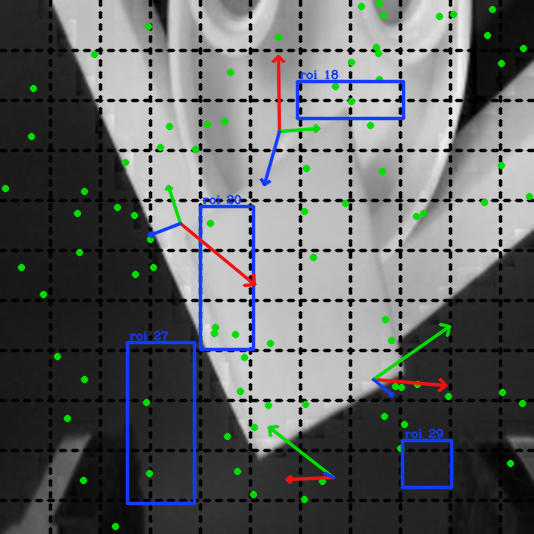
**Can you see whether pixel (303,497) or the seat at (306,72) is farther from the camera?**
pixel (303,497)

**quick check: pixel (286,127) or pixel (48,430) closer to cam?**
pixel (286,127)

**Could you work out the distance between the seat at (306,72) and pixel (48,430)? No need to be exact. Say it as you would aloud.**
seventeen centimetres

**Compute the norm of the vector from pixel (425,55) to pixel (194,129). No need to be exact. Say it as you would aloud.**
nine centimetres

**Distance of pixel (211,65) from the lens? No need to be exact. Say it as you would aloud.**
fifteen centimetres

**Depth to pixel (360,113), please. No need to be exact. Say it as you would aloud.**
fifteen centimetres

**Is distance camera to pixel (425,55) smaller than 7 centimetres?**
no

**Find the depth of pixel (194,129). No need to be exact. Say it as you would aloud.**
fourteen centimetres

